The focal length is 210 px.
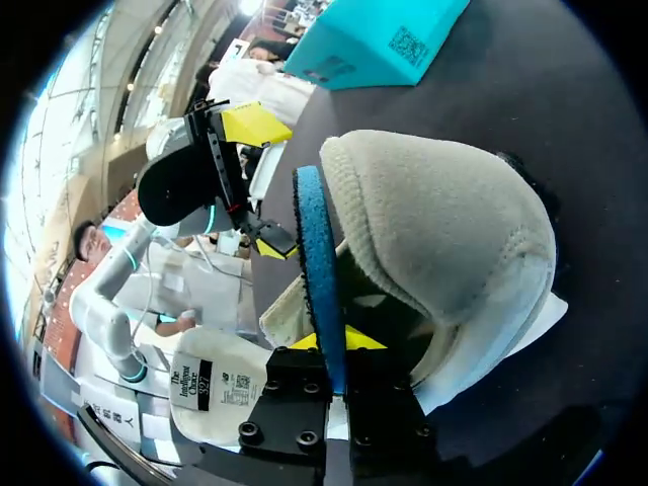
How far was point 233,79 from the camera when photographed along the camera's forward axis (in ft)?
2.858

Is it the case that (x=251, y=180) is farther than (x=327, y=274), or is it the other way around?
(x=251, y=180)

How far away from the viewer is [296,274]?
36.9 centimetres

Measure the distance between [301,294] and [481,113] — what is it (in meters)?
0.195

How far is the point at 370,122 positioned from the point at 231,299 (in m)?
0.883

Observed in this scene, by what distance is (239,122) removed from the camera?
0.295 ft

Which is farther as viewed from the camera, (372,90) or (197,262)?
(197,262)

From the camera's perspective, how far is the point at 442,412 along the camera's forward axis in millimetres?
106

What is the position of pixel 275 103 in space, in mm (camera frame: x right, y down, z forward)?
(-374, -870, 1024)

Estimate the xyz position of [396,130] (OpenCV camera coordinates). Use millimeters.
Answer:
(67, -137, 212)

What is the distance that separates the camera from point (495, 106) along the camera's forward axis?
4.28 inches

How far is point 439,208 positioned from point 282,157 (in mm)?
735

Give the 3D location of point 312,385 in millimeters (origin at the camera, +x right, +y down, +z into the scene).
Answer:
(-9, 49, 66)

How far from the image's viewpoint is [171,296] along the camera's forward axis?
72.1cm

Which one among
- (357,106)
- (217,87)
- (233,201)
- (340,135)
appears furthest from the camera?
(217,87)

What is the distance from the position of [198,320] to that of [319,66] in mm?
1015

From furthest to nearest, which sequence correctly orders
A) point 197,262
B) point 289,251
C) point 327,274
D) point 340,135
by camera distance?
point 197,262, point 340,135, point 289,251, point 327,274

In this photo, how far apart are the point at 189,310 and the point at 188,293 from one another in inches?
3.15

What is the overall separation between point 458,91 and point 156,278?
1116 mm

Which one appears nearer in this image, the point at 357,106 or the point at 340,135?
the point at 357,106

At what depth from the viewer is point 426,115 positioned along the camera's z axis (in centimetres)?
17.5

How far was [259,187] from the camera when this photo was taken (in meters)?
1.298

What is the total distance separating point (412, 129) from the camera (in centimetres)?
19.1
